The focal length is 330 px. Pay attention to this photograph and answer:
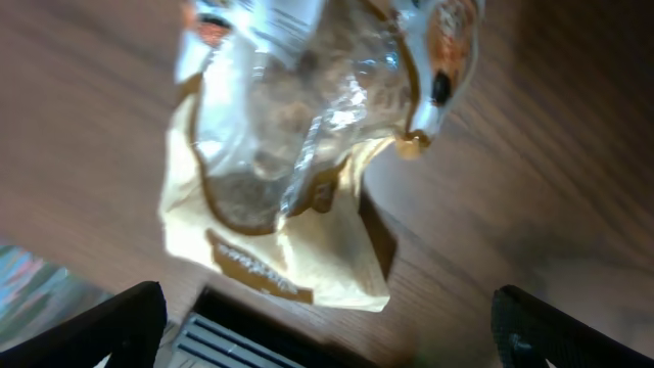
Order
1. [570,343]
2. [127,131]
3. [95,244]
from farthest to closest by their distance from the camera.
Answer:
[95,244] > [127,131] > [570,343]

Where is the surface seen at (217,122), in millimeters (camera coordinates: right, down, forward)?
(-57, -31, 167)

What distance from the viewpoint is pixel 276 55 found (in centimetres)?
12.5

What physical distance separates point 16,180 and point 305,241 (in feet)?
0.678

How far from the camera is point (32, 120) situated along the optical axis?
189 mm

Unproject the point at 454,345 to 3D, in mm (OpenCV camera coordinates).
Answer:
(93, 120, 247)

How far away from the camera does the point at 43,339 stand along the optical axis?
0.062 meters

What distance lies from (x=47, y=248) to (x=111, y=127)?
13.7cm

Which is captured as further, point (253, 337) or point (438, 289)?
point (253, 337)

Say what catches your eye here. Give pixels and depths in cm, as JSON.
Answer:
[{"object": "crumpled packet", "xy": [296, 184], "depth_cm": 14.3}]

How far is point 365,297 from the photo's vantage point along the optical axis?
0.178m

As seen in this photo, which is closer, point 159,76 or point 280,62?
point 280,62

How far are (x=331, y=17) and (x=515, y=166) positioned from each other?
0.121 meters

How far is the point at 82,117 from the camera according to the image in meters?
0.184

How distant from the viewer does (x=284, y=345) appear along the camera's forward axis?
0.852 ft

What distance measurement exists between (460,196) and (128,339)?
0.527 feet

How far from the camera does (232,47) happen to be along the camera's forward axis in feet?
0.469

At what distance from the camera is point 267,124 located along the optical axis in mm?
153
